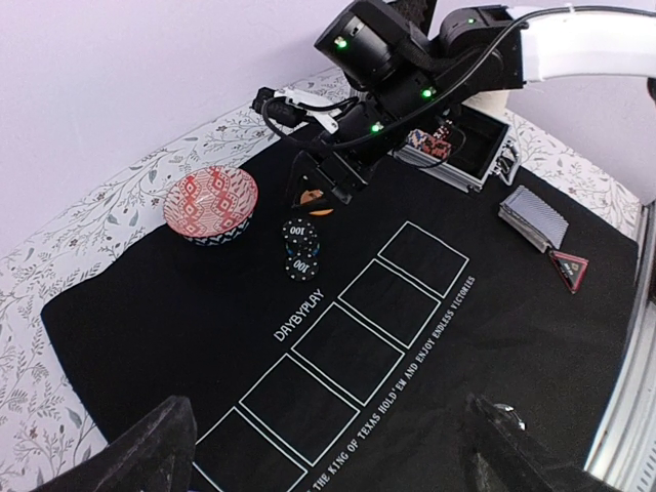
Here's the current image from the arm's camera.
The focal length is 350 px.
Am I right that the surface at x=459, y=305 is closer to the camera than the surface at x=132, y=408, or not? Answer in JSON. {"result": false}
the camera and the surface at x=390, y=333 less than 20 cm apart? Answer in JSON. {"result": false}
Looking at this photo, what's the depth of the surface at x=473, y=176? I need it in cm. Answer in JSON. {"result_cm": 46.1}
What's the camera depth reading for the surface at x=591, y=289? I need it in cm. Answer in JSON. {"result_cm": 38.6}
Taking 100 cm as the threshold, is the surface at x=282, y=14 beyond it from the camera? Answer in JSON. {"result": false}
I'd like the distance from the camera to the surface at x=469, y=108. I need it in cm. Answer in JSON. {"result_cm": 58.2}
